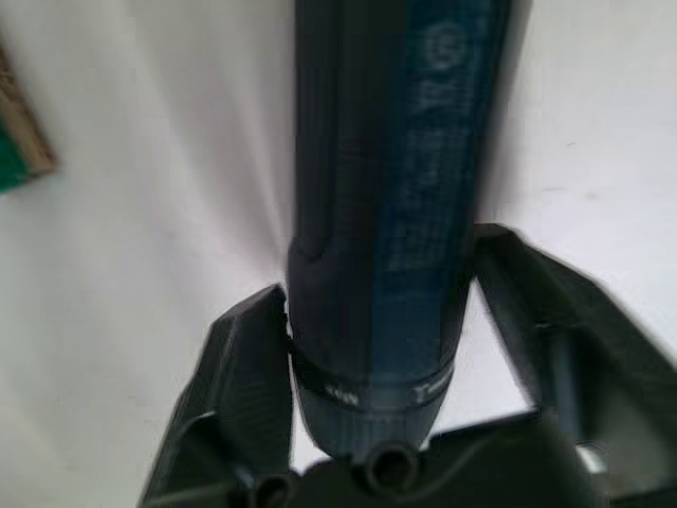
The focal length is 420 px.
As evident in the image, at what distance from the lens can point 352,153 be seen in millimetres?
66

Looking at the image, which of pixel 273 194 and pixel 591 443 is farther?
pixel 273 194

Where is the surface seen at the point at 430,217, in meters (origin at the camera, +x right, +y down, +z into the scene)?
(0.015, -0.006, 0.068)

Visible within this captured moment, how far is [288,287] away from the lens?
0.300 ft

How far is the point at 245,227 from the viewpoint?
0.343 ft

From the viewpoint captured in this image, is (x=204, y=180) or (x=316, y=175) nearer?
(x=316, y=175)

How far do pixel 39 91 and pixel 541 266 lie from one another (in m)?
0.115

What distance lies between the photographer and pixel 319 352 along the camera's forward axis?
0.283 feet

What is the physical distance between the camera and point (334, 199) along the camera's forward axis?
7.0cm

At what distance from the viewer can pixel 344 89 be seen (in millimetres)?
64

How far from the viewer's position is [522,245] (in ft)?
0.269

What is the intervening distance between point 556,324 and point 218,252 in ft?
0.261

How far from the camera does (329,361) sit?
8.6 cm

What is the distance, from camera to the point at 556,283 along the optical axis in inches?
2.77

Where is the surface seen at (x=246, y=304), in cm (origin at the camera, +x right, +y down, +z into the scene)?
(-2.0, 1.1, 8.8)

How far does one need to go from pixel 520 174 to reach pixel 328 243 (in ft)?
0.164

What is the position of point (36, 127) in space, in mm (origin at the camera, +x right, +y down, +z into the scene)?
(-73, -30, 98)

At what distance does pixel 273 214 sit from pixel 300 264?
2.4cm

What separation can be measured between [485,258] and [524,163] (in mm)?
25
